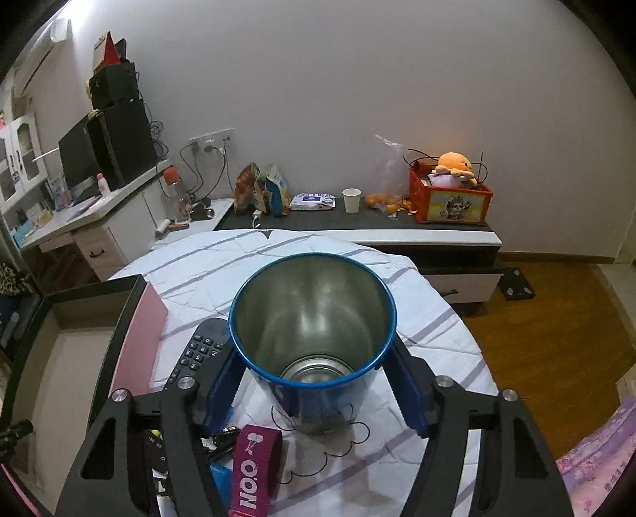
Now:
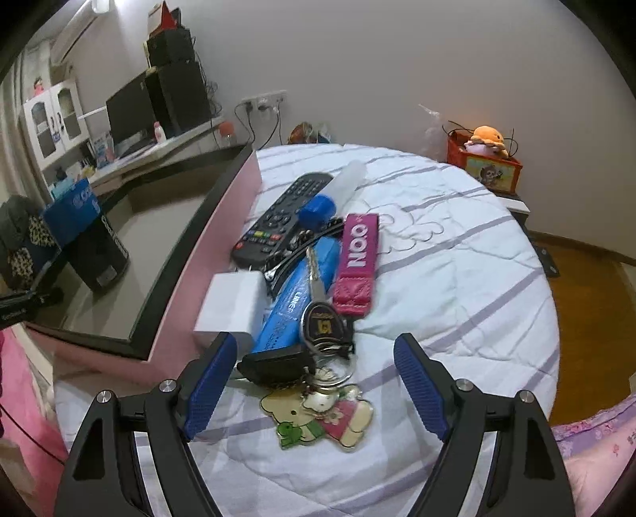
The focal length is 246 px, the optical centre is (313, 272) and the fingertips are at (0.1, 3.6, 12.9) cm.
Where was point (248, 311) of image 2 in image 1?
out of view
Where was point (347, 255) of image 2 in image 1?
[238, 492]
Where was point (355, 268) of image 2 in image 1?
[248, 508]
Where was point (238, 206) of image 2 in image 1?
[139, 363]
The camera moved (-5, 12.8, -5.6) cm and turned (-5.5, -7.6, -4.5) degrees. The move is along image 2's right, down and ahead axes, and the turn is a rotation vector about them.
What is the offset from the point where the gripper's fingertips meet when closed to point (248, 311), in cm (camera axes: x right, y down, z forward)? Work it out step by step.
Same point in image 1: out of view, so can't triangulate
Depth by eye ~ 14.0 cm
Right of the camera ~ -3.9 cm
Down from the camera ~ 2.3 cm
Offset = (right, down, depth) - fingertips = (-3.9, 2.3, 14.0) - (0.1, 3.6, 12.9) = (-4.0, -1.3, 1.1) cm
If I closed now, would that point be between the fingertips? maybe
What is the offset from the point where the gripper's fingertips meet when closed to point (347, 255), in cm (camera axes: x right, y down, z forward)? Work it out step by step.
Same point in image 1: (238, 492)
Lens distortion: too large to triangulate
Depth by eye ~ 16.9 cm
Right of the camera = (x - centre x) * depth / focal length = (347 - 313) * 16.9 / 246 = 2.3 cm
Down from the camera = (y - centre y) * depth / focal length = (255 - 272) * 16.9 / 246 = -1.2 cm
Offset = (right, down, depth) - fingertips = (2.3, -1.2, 16.9) - (0.1, 3.6, 12.9) = (2.2, -4.8, 4.0) cm
If I closed now, would that point be between the fingertips? no
